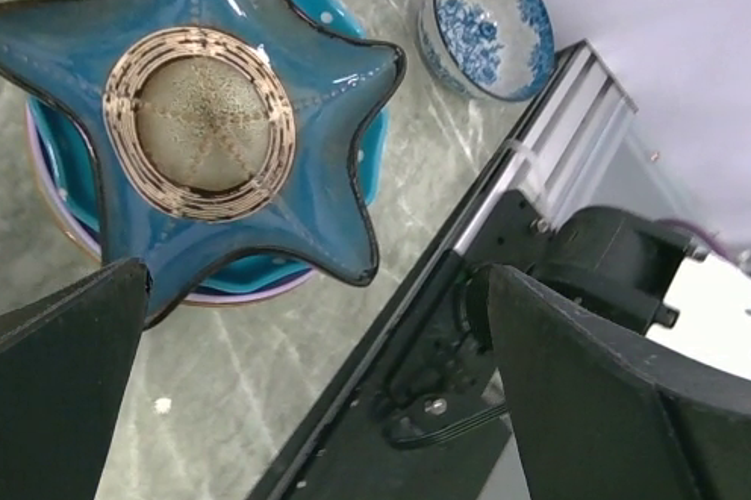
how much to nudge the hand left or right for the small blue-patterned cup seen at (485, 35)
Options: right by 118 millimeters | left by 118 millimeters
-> right by 118 millimeters
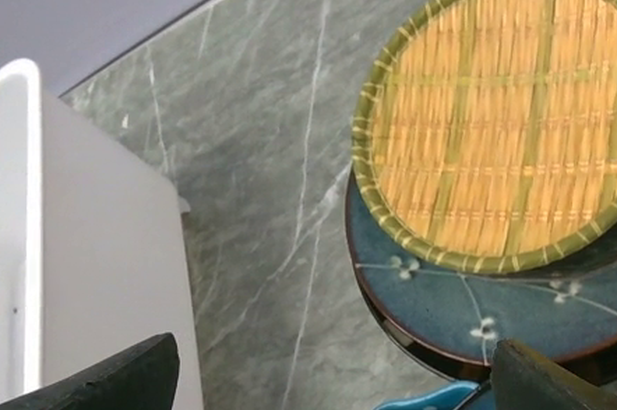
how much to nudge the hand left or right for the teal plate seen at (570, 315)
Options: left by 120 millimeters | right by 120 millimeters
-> right by 120 millimeters
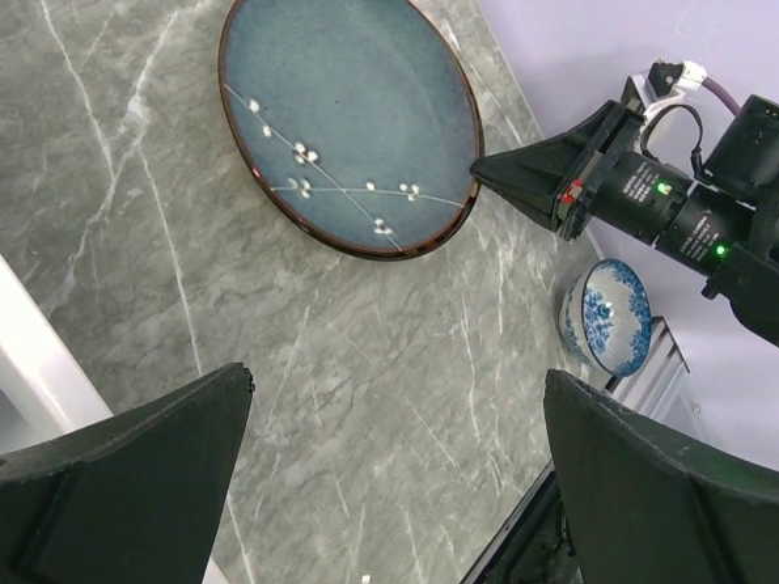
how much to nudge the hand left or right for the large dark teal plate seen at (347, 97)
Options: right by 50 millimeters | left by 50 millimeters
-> left by 50 millimeters
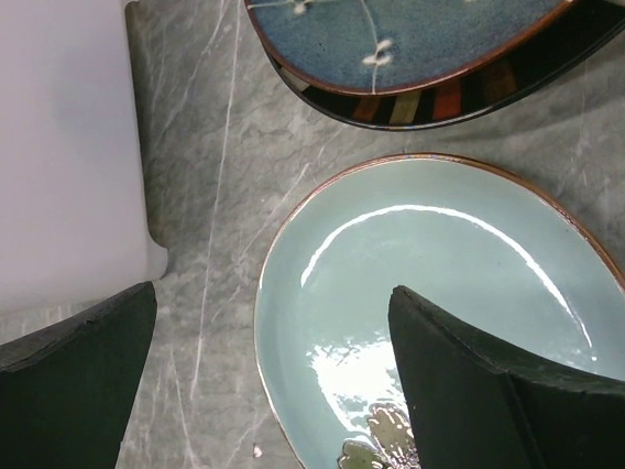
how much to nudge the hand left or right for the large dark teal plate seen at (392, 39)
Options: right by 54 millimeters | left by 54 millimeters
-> right by 54 millimeters
